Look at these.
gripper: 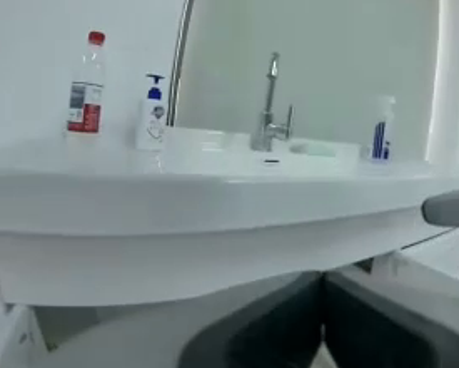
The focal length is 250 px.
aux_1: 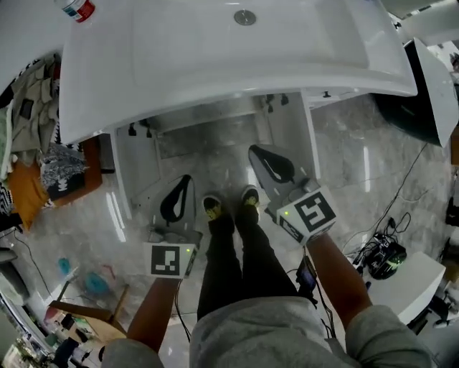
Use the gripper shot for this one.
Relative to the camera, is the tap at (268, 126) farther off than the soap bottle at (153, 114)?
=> yes
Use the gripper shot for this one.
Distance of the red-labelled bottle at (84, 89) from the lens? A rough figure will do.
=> 45 cm
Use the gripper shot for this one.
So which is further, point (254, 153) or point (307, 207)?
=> point (254, 153)
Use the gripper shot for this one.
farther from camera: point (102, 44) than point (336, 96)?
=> no
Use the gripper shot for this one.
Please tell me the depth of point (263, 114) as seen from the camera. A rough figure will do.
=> 67 cm
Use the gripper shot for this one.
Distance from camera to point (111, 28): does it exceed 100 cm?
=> no
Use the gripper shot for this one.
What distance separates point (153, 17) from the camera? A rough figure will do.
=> 59 cm
